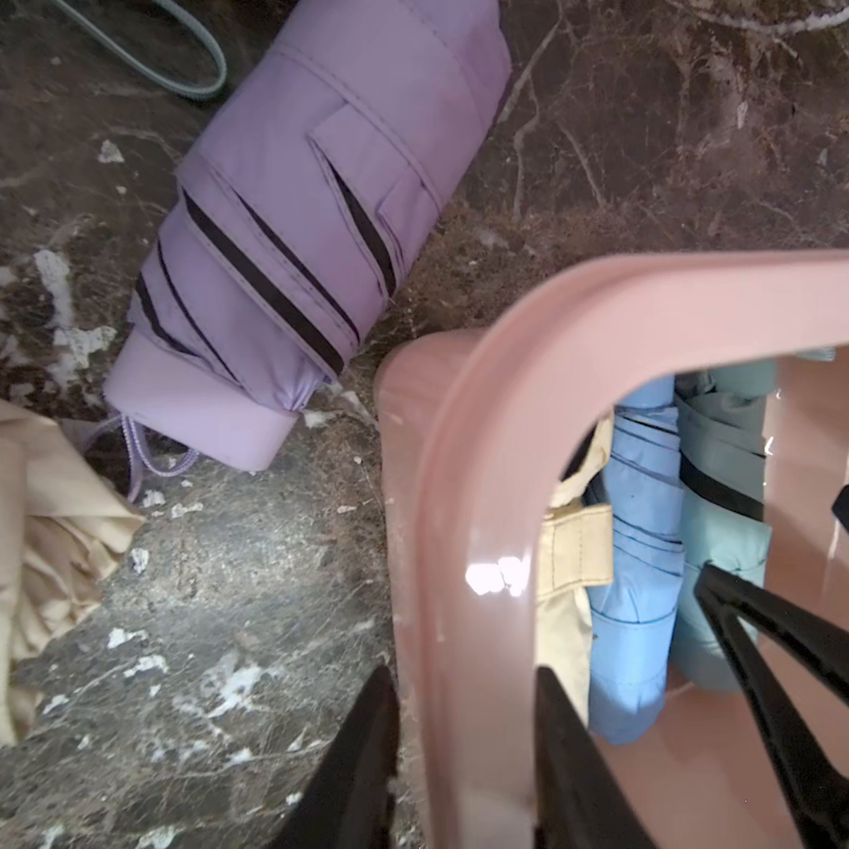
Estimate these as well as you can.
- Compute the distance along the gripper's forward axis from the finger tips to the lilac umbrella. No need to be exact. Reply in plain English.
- The approach-axis offset between the TCP and the lilac umbrella is 8 cm.
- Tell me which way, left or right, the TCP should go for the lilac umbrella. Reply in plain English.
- With respect to the fingers, the lilac umbrella is located on the left.
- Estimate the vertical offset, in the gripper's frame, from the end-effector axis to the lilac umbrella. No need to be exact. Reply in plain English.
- Looking through the wrist camera, the vertical separation between the gripper's forward line and the lilac umbrella is 7 cm up.
